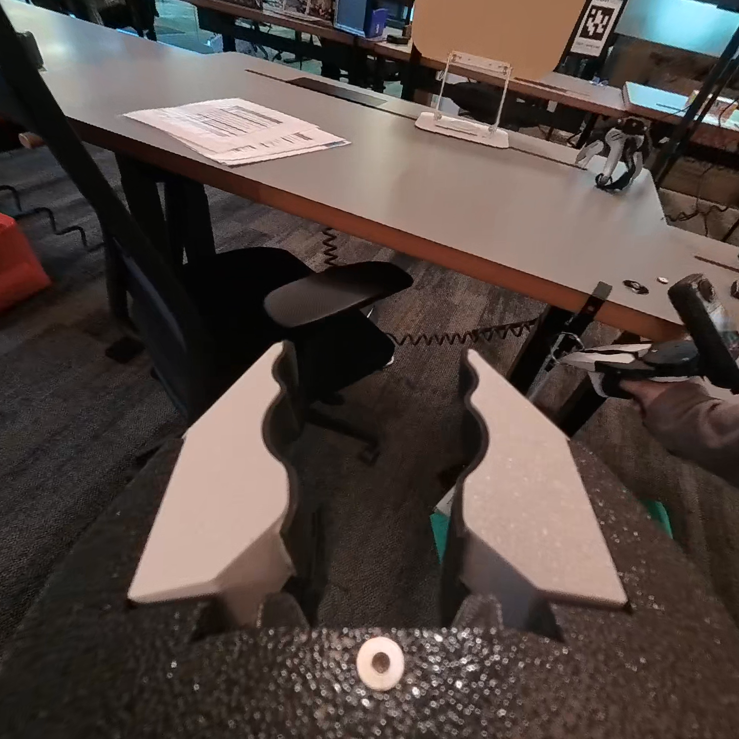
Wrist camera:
What distance separates point [560, 243] from the camera?
Answer:
~0.605 metres
What distance separates point [145, 656] from the camera?
Answer:
~0.052 metres
What distance separates point [591, 42] from the camera?
Answer:
~2.628 metres
What distance separates point [638, 231] from the camera?
Answer:
~0.689 metres
